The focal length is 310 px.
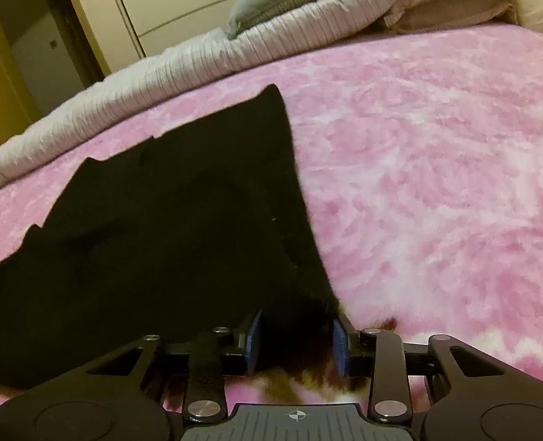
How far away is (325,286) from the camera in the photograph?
15.7 cm

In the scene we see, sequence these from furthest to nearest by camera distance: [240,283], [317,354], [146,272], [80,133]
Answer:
[80,133], [146,272], [240,283], [317,354]

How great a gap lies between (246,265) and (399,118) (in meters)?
0.250

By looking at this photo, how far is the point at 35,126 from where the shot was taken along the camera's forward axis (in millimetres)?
836

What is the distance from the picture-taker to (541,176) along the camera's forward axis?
18.2 centimetres

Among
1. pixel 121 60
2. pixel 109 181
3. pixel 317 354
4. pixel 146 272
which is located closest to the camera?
pixel 317 354

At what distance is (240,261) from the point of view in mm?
184

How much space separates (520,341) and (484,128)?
0.232 metres

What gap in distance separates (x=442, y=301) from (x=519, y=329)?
0.151 feet

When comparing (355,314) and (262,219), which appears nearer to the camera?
(355,314)

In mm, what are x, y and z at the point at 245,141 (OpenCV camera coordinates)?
(-31, -94, 366)

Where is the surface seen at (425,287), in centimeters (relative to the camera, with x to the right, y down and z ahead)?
(8.3, 3.6, 15.3)

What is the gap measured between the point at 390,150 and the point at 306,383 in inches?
8.59

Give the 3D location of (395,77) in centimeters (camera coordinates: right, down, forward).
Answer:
(19.0, -22.9, 43.5)

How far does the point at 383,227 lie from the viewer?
0.655ft

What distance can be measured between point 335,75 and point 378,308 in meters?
0.462

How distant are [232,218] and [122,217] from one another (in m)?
0.127

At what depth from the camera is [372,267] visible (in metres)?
0.177

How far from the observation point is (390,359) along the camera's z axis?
75 millimetres

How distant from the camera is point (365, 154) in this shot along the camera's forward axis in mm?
280

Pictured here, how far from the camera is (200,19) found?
5.868 feet

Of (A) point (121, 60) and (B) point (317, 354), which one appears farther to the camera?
(A) point (121, 60)

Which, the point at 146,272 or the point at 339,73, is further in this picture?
the point at 339,73
